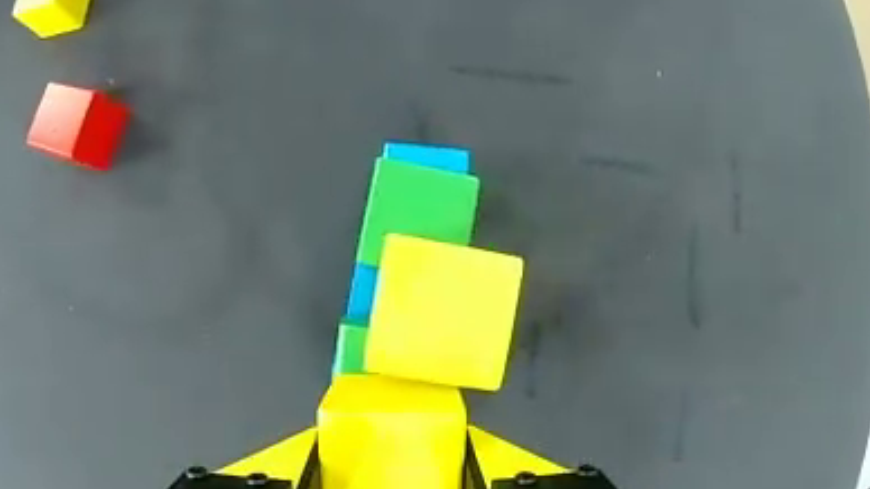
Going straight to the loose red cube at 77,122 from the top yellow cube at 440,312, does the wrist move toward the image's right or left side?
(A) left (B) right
(A) left
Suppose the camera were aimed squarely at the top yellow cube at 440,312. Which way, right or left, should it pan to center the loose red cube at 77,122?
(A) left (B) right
(A) left
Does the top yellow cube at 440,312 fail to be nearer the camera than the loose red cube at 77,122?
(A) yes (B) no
(B) no
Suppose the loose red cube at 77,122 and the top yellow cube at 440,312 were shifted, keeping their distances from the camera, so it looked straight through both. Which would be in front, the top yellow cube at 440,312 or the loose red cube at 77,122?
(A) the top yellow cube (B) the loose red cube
(A) the top yellow cube
